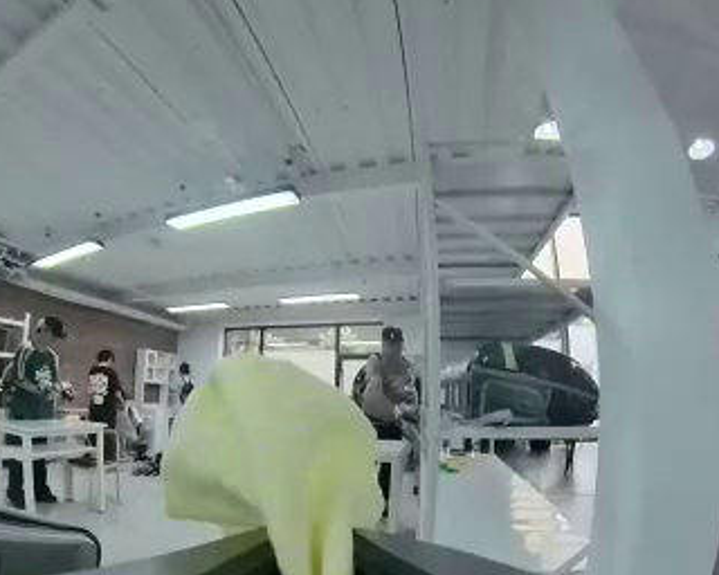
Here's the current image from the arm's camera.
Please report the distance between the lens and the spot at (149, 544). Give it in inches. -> 63.8 inches
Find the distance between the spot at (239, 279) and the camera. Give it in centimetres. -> 481.7 centimetres
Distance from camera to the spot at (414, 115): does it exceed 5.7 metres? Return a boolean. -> false
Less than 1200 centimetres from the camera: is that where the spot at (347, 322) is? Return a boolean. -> true
